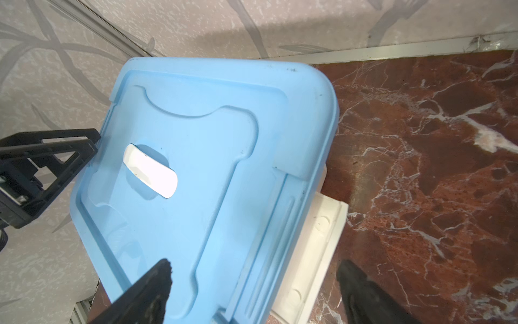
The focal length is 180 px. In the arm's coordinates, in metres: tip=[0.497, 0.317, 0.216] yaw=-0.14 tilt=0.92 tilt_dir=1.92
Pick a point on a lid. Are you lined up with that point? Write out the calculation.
Lid: at (234, 123)
Spot straight below the gripper: (267, 261)
Offset right in the picture ≈ -0.023 m
Offset up in the picture ≈ 0.092 m
Picture right, in the arm's axes = (cos(yaw), sin(yaw)) = (cos(-0.14), sin(-0.14)) = (0.990, -0.140)
Picture up, in the arm's axes = (-sin(yaw), cos(yaw)) = (0.140, 0.990)
Move = offset right × picture right + offset up × picture up = -0.023 × (0.990, -0.140) + 0.092 × (0.140, 0.990) = (-0.010, 0.094) m
Target = tip + move = (0.497, 0.317) + (-0.010, 0.094) = (0.487, 0.411) m
Length of the move = √((-0.010)² + 0.094²) = 0.095 m
Lined up (within 0.02 m)? 0.095 ≥ 0.02, so no
